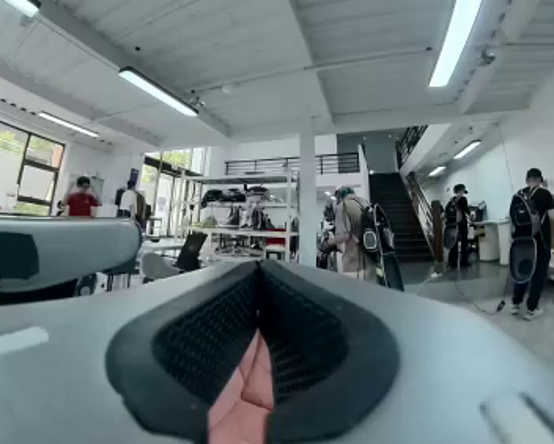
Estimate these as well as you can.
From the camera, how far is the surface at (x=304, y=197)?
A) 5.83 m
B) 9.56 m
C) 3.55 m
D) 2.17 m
C) 3.55 m
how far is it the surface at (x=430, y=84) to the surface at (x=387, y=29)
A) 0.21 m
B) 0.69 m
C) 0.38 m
B) 0.69 m
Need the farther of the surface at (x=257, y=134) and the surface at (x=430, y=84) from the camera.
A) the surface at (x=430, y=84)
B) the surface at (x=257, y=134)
B) the surface at (x=257, y=134)
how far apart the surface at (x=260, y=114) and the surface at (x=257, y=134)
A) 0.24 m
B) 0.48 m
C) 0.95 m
B) 0.48 m
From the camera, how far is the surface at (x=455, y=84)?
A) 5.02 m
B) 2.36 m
B) 2.36 m
